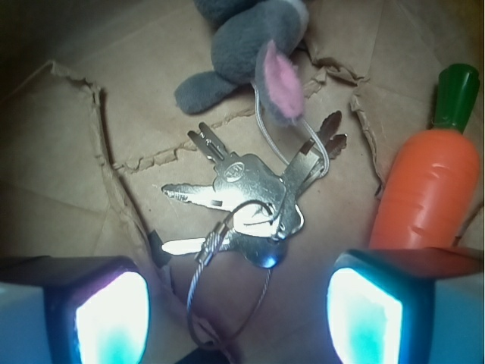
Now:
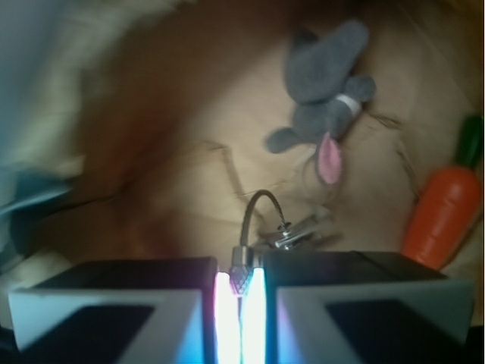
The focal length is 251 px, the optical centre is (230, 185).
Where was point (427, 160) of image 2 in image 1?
[391, 132]
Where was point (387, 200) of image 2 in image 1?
[338, 188]
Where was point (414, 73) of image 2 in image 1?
[369, 21]
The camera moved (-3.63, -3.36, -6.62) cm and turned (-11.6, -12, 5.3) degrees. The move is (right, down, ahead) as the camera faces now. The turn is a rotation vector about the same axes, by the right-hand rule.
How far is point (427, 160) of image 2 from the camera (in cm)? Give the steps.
Match in image 1: (391, 132)
Lens distortion: too large to triangulate
Depth ≈ 14.7 cm
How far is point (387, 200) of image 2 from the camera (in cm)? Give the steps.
Match in image 1: (338, 188)
Lens distortion: too large to triangulate
Depth ≈ 15.7 cm
